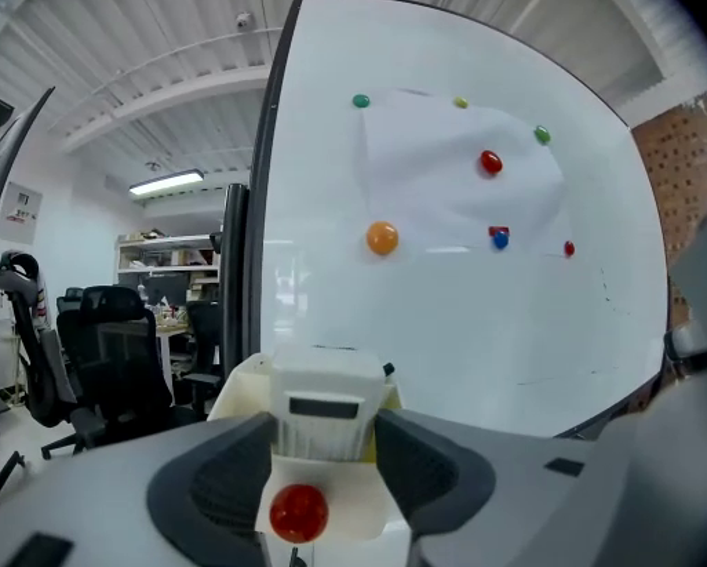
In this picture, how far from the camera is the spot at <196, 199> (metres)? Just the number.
2.982

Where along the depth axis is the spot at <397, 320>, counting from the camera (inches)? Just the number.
7.8

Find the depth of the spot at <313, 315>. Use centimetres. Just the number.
19.2

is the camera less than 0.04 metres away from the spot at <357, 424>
Nope.

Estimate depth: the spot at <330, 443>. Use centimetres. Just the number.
8.7

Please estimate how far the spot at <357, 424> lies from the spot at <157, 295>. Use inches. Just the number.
147.8

